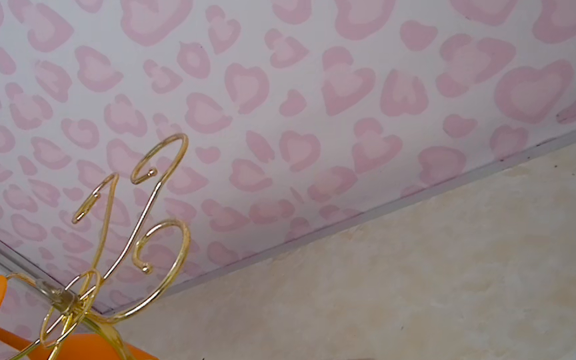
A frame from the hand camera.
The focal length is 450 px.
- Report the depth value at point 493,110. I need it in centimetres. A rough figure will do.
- 57 centimetres
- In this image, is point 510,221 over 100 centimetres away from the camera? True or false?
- false
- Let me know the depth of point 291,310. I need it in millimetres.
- 615 millimetres
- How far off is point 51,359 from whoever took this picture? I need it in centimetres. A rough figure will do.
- 25 centimetres
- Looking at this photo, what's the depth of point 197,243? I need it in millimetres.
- 775 millimetres
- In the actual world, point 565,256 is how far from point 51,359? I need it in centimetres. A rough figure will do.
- 46 centimetres
